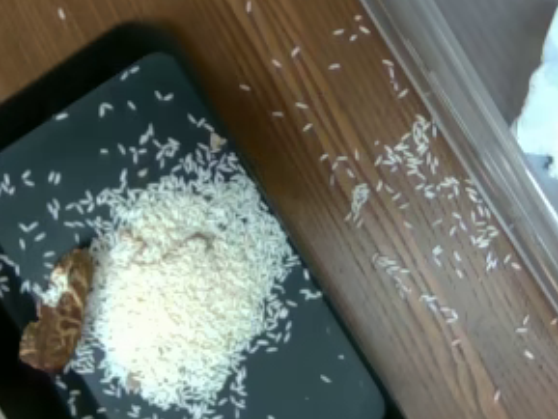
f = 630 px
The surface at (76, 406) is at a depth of 37.5 cm.
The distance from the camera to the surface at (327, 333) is 35.8 cm.
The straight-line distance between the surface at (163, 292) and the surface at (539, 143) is 21.9 cm.
